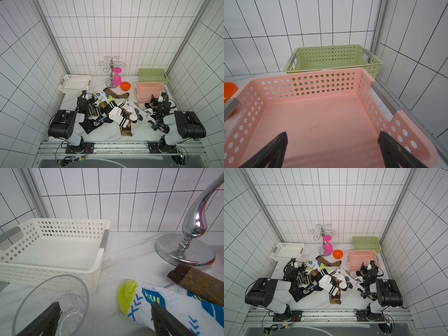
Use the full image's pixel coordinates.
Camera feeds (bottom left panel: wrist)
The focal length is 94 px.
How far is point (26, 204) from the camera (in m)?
0.364
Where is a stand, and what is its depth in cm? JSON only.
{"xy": [194, 226], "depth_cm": 23.6}
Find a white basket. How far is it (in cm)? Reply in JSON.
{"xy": [36, 275], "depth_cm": 18.6}
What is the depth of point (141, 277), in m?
0.233
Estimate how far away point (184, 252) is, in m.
0.261
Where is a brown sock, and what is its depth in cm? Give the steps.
Pixel: (202, 285)
Edge pixels: (197, 295), (208, 274)
Span in pixels = sqrt((208 - 197)^2 + (295 - 274)^2) = 24 px
Actual span: about 4.7 cm
Distance from the camera = focal length * actual span / span in pixels = 94 * 4.7 / 24 = 18.4 cm
